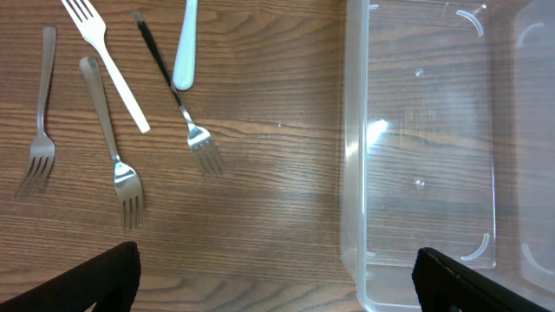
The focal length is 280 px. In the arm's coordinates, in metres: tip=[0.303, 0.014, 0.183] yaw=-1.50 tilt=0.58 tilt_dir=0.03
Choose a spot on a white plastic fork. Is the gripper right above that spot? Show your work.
White plastic fork: at (89, 22)
Going straight down, the gripper lands at: (271, 214)
Gap right in the image: about -0.199 m
Gap up in the image: about 0.203 m
Image right, in the arm's axes = (cos(yaw), sin(yaw)) = (cos(-1.50), sin(-1.50)) = (0.071, -0.997)
Image up, in the arm's axes = (-sin(yaw), cos(yaw)) = (0.997, 0.071)
Move = gap right * image right + gap up * image up = -0.199 * (0.071, -0.997) + 0.203 * (0.997, 0.071) = (0.188, 0.213) m
Goal = tip + move = (0.303, 0.014) + (0.188, 0.213) = (0.491, 0.227) m
Distance to move = sqrt(0.188^2 + 0.213^2) = 0.284 m
Lined up (within 0.02 m)? 0.284 >= 0.02, so no
